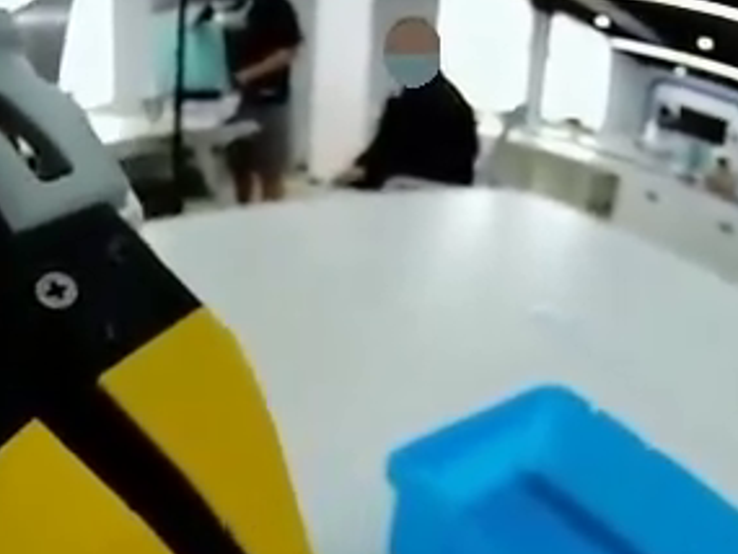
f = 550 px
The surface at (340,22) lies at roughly 3640 millimetres from the camera.
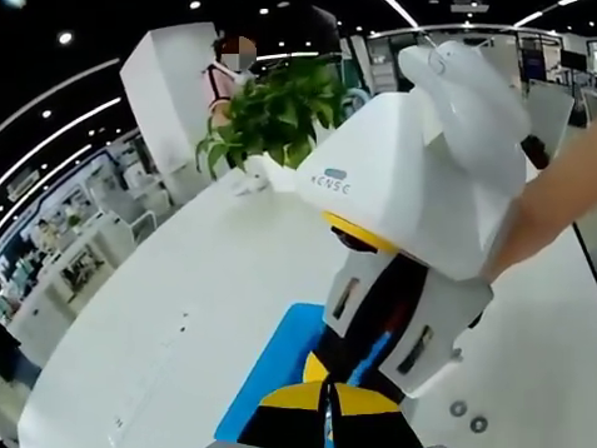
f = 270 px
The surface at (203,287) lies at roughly 470 millimetres from the camera.
